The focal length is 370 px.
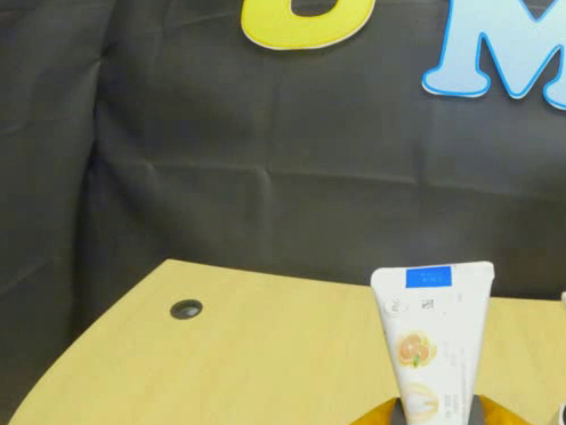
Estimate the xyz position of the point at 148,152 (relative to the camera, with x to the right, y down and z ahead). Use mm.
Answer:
(-377, -181, 932)

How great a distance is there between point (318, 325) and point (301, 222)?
314 mm

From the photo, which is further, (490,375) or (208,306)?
(208,306)

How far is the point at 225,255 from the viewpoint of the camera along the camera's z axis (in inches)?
36.69

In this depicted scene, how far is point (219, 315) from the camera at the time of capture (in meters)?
0.604

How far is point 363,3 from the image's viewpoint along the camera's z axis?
0.629 m

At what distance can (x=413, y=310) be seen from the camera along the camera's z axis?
4.52 inches

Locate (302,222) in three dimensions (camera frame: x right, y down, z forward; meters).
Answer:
(0.045, 0.024, 0.817)

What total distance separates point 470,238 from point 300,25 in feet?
2.088

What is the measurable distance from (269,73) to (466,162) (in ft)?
1.533

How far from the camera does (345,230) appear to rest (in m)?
0.783

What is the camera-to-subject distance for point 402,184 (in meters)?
0.706

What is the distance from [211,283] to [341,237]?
303 mm

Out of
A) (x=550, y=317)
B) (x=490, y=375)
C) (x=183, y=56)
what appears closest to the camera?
(x=490, y=375)

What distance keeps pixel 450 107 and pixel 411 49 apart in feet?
0.513

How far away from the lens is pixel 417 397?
0.335 ft

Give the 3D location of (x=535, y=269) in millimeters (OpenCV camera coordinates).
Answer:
(538, 136, 638)

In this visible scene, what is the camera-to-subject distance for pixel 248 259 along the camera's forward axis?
90.9 cm

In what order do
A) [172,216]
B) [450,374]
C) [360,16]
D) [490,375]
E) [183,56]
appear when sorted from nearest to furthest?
[450,374]
[490,375]
[360,16]
[183,56]
[172,216]

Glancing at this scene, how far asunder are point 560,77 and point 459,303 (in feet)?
2.283

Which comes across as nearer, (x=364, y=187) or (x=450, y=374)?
(x=450, y=374)

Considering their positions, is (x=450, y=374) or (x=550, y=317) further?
(x=550, y=317)

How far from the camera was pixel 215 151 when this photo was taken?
849mm
